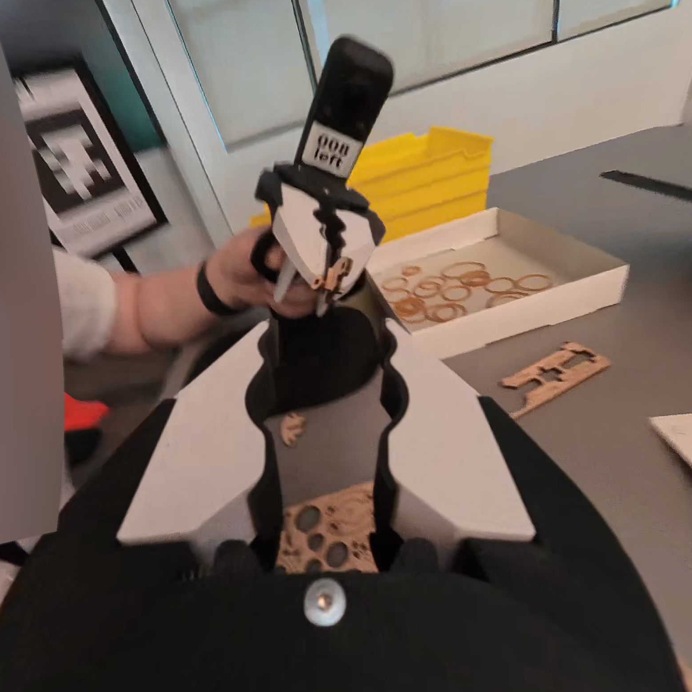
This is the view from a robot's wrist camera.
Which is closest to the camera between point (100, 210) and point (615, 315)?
Point (615, 315).
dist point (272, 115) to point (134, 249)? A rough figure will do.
Approximately 52 in.
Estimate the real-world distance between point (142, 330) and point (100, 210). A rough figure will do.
Approximately 18 in.
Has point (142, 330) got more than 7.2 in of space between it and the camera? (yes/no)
Yes.
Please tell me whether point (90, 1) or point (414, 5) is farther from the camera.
Point (414, 5).
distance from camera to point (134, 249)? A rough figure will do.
Approximately 95 in.
